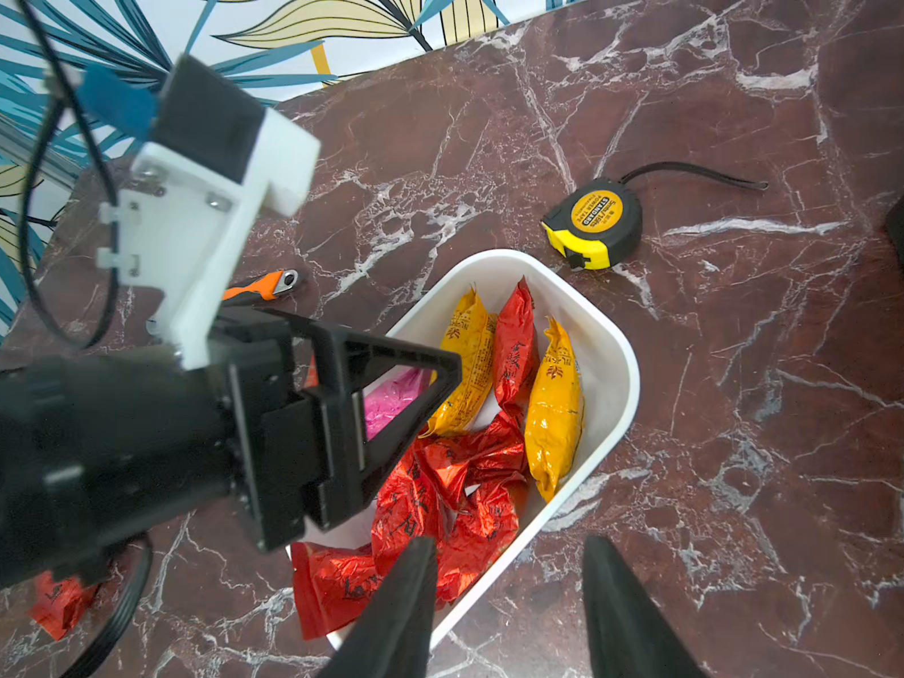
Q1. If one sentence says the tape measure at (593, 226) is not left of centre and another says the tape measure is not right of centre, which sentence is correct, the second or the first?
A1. the first

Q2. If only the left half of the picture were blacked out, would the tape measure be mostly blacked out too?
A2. no

